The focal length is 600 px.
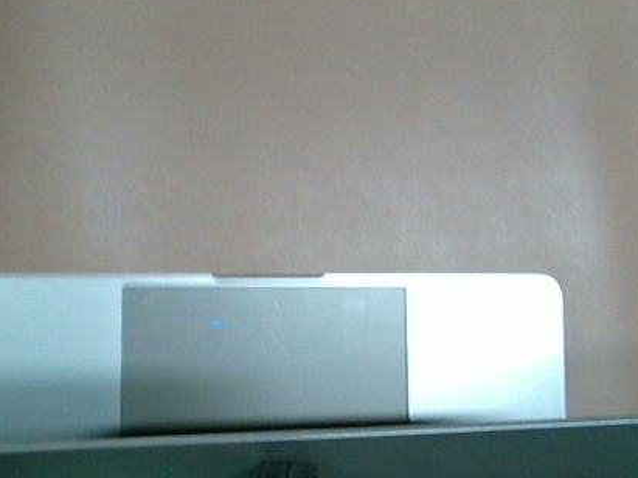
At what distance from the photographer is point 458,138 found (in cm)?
32.3

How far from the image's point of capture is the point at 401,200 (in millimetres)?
313

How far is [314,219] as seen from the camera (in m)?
0.304

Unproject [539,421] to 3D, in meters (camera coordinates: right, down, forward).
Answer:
(0.065, 0.054, 0.174)

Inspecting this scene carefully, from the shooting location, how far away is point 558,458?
0.580 ft

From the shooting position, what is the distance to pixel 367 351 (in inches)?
11.57

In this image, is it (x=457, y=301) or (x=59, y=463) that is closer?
(x=59, y=463)

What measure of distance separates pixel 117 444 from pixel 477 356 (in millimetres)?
200

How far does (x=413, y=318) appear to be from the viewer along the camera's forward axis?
301mm

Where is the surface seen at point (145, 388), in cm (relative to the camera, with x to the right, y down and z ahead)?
(-8.0, 6.9, 27.5)

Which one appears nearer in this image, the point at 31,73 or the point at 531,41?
the point at 31,73

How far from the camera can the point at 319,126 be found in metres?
0.312

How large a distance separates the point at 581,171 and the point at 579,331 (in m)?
0.088

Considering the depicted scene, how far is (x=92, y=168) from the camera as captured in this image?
0.953ft

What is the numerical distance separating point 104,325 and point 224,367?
5.8cm

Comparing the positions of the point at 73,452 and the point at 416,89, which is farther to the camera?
the point at 416,89

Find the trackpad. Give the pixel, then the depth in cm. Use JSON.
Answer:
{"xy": [266, 356], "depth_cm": 28.6}

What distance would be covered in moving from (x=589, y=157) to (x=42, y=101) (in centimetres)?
28.6
